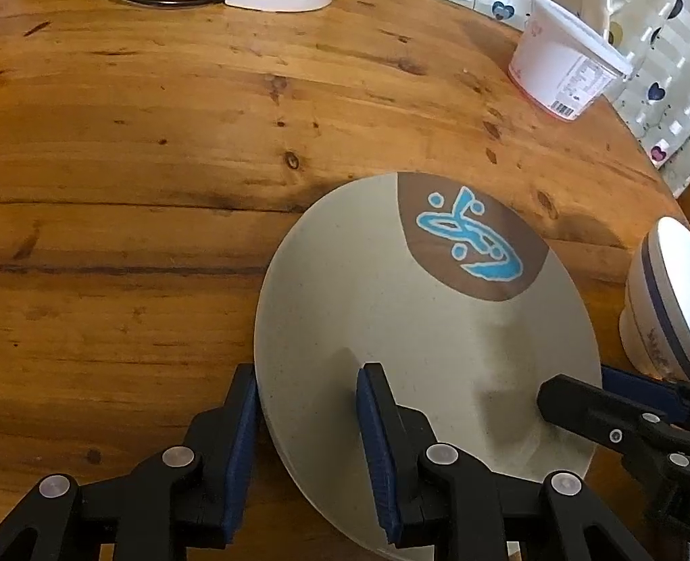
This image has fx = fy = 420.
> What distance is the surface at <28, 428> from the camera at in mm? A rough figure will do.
approximately 101mm
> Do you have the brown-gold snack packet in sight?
nope
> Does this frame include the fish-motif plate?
yep
